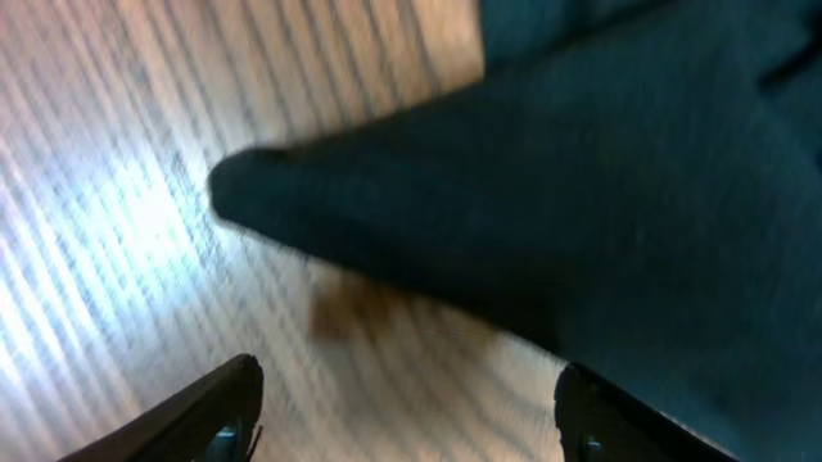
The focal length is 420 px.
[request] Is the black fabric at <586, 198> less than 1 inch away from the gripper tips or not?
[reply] No
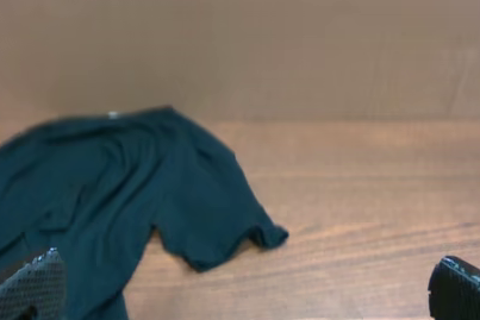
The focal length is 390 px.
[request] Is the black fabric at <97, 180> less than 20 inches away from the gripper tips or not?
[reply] Yes
